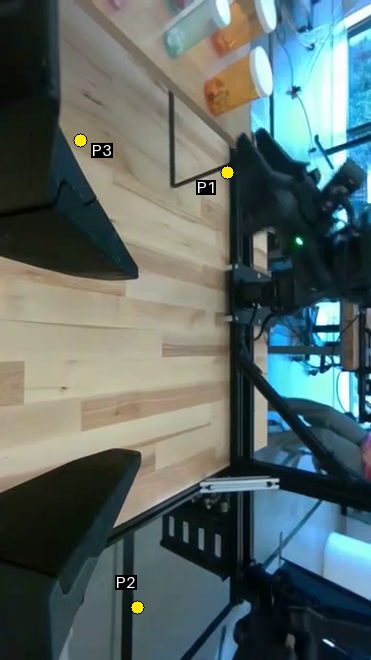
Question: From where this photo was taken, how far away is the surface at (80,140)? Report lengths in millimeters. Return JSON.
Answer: {"result_mm": 424}

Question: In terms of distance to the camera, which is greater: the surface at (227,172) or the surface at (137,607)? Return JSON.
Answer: {"result": "surface at (137,607)"}

